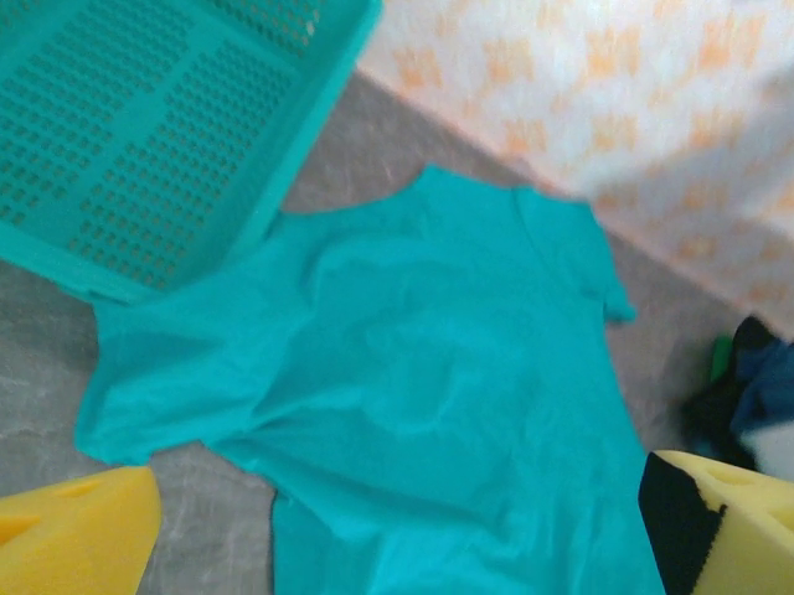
**Does the basket at 161,120 lie to the left of the gripper?
(A) No (B) Yes**
B

**Would a person carrying the teal cloth at 401,362 over to the basket at 161,120 have to move it toward the right or the left side of the photo?
(A) right (B) left**
B

**Taking the basket at 161,120 as the starting point, is the teal cloth at 401,362 up or down in the frame?
(A) up (B) down**
B

